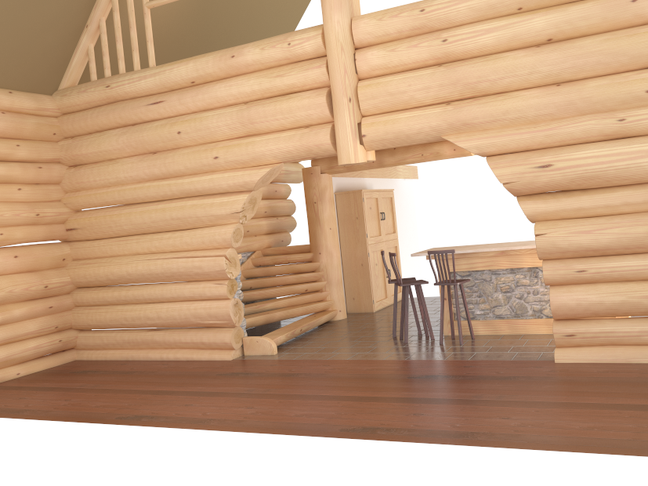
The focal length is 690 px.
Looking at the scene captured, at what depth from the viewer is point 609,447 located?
17.4 ft

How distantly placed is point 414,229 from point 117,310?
9.22m

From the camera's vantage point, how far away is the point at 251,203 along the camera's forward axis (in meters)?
10.2

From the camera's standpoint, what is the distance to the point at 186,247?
34.4 ft

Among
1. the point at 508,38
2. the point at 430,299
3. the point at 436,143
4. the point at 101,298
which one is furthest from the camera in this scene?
the point at 430,299

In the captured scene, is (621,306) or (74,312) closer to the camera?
(621,306)

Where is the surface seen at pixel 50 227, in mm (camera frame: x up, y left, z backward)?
(248, 4455, -11157)

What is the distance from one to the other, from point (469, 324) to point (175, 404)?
4361 millimetres

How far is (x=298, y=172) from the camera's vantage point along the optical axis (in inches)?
586

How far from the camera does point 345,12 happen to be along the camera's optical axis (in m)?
9.00

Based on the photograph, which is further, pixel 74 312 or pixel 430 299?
pixel 430 299

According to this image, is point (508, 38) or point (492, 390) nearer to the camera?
point (492, 390)

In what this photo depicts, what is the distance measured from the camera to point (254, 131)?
9.79 meters

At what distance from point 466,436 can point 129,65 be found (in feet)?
30.7

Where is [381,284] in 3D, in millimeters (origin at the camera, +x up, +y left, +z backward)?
(-837, -1176, -14208)

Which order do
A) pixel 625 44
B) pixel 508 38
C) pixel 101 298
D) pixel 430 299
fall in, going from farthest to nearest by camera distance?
1. pixel 430 299
2. pixel 101 298
3. pixel 508 38
4. pixel 625 44

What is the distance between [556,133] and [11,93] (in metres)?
7.95

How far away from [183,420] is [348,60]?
4918mm

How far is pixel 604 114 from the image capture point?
7.86m

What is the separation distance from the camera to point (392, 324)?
11.0 metres

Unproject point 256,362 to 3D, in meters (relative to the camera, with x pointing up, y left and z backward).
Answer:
(-1.68, 0.95, -9.76)

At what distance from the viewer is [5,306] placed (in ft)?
33.7

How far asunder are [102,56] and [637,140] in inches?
334
